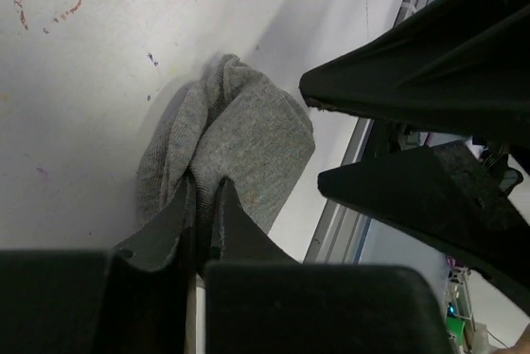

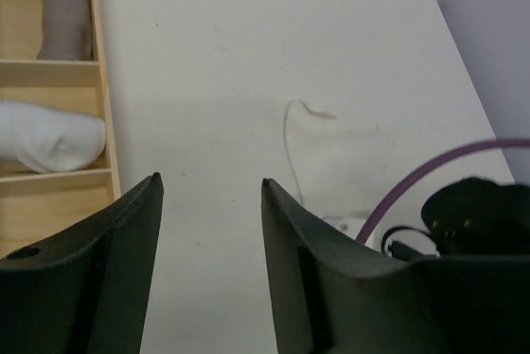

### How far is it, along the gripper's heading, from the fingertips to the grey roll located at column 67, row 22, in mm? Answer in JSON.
{"result_mm": 238}

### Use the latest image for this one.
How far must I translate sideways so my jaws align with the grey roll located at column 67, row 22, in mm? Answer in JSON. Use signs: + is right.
{"right_mm": -154}

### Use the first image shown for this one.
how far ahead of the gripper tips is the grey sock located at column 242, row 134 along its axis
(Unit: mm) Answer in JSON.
{"result_mm": 14}

